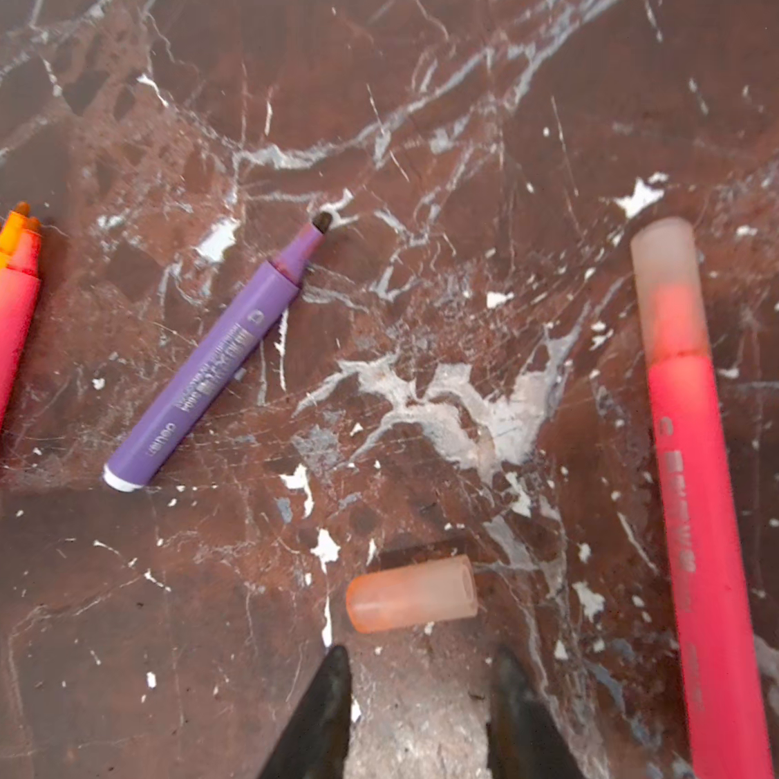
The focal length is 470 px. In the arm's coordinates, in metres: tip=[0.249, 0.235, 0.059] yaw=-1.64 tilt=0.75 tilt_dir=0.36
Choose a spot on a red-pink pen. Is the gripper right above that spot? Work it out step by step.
Red-pink pen: pixel (723, 692)
Spot straight below the gripper: (461, 619)
Offset right in the image ~ 0.062 m
Offset up in the image ~ -0.009 m
Image right, in the arm's axes = (cos(yaw), sin(yaw)) = (cos(-1.64), sin(-1.64)) = (-0.069, -0.998)
Image up, in the arm's axes = (-sin(yaw), cos(yaw)) = (0.998, -0.069)
Move = offset right * image right + offset up * image up = 0.062 * (-0.069, -0.998) + (-0.009) * (0.998, -0.069) = (-0.013, -0.061) m
Target = tip + move = (0.249, 0.235) + (-0.013, -0.061) = (0.236, 0.174) m
Distance to move = sqrt((-0.013)**2 + (-0.061)**2) = 0.062 m
Lined up (within 0.02 m)? 0.062 >= 0.02, so no
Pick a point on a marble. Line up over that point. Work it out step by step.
Marble: pixel (59, 643)
Spot straight below the gripper: (461, 619)
Offset right in the image ~ -0.166 m
Offset up in the image ~ -0.020 m
Image right, in the arm's axes = (cos(yaw), sin(yaw)) = (cos(-1.64), sin(-1.64)) = (-0.069, -0.998)
Image up, in the arm's axes = (-sin(yaw), cos(yaw)) = (0.998, -0.069)
Move = offset right * image right + offset up * image up = -0.166 * (-0.069, -0.998) + (-0.020) * (0.998, -0.069) = (-0.009, 0.167) m
Target = tip + move = (0.249, 0.235) + (-0.009, 0.167) = (0.240, 0.402) m
Distance to move = sqrt((-0.009)**2 + 0.167**2) = 0.167 m
Lined up before the move (within 0.02 m)? 0.167 >= 0.02, so no
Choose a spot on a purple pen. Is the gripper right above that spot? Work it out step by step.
Purple pen: pixel (271, 289)
Spot straight below the gripper: (461, 619)
Offset right in the image ~ -0.064 m
Offset up in the image ~ 0.101 m
Image right, in the arm's axes = (cos(yaw), sin(yaw)) = (cos(-1.64), sin(-1.64)) = (-0.069, -0.998)
Image up, in the arm's axes = (-sin(yaw), cos(yaw)) = (0.998, -0.069)
Move = offset right * image right + offset up * image up = -0.064 * (-0.069, -0.998) + 0.101 * (0.998, -0.069) = (0.105, 0.057) m
Target = tip + move = (0.249, 0.235) + (0.105, 0.057) = (0.354, 0.292) m
Distance to move = sqrt(0.105**2 + 0.057**2) = 0.119 m
Lined up (within 0.02 m)? 0.119 >= 0.02, so no
